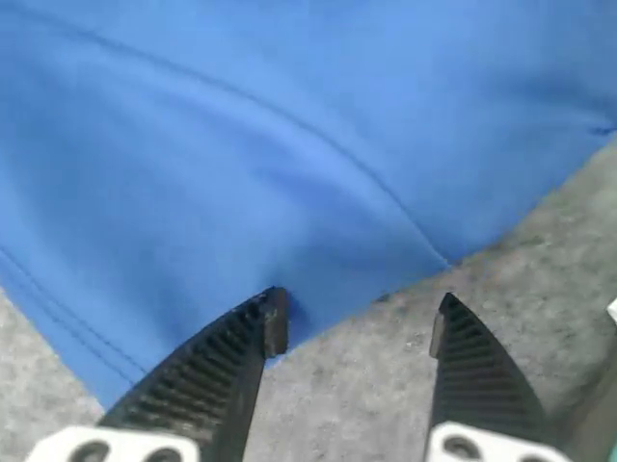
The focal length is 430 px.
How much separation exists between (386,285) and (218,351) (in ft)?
0.181

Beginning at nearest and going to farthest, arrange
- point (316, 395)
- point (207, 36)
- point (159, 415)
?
point (159, 415)
point (207, 36)
point (316, 395)

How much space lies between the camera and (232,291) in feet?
0.429

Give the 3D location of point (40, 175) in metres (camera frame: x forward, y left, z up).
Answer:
(0.119, 0.075, 0.015)

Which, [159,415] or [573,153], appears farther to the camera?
[573,153]

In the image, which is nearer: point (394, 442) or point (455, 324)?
point (455, 324)

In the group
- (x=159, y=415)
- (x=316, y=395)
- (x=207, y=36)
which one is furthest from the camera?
(x=316, y=395)

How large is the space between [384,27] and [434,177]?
0.138 ft

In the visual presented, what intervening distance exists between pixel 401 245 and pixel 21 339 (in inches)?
4.64

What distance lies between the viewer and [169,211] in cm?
12.3

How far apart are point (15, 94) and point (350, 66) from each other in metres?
0.087

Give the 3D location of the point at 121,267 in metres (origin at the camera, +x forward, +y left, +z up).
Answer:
(0.128, 0.057, -0.010)

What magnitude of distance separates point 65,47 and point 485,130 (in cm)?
11.2

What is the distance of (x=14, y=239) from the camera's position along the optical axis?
12.3cm

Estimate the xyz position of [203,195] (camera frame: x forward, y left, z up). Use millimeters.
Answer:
(122, 32, 10)

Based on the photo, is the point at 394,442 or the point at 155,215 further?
the point at 394,442

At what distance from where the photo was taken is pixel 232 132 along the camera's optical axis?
118 millimetres

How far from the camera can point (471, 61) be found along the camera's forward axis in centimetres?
11.4

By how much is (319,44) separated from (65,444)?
0.334 ft

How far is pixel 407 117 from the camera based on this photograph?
118 millimetres

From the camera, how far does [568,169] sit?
4.86 inches

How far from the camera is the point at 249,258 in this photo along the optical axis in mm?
128

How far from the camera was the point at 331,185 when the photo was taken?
0.400ft
